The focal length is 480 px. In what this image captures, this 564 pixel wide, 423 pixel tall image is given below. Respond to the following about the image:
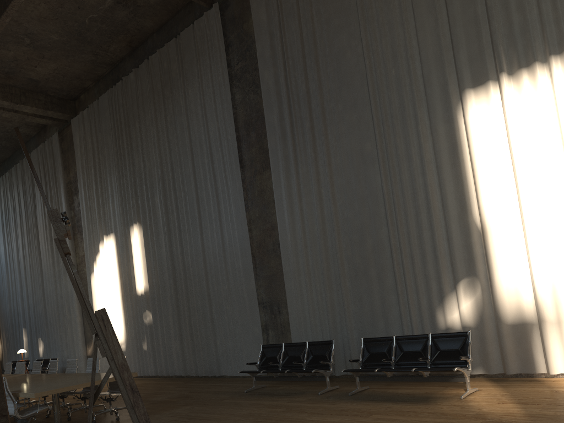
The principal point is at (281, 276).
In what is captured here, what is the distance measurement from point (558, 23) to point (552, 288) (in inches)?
142

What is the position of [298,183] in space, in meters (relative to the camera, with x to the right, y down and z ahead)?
(0.33, -1.88, 9.74)

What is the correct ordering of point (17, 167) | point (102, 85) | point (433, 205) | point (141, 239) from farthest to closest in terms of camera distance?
point (17, 167) > point (102, 85) > point (141, 239) > point (433, 205)

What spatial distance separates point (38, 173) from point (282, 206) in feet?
41.0

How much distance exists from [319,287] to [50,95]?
1208 centimetres

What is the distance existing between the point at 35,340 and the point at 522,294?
17855 millimetres

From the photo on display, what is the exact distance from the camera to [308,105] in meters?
9.49

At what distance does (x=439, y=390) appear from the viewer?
7107mm

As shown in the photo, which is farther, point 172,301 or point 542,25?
point 172,301

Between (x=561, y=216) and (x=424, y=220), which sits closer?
(x=561, y=216)

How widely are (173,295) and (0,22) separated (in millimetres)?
7452

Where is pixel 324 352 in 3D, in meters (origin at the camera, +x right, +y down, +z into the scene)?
(0.74, 1.32, 8.51)

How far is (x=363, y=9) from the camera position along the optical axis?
28.3 feet

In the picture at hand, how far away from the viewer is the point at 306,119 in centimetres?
951

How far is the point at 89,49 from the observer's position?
13.6 metres

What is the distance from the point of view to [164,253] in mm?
12983

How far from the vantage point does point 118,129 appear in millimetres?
14314

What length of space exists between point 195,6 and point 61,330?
1174cm

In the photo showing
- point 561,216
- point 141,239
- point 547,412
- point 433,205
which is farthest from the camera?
point 141,239

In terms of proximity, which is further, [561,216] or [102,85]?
[102,85]

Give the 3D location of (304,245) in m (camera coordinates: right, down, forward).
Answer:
(0.45, -0.63, 9.66)

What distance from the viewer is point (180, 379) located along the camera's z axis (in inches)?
498

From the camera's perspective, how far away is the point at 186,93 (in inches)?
474
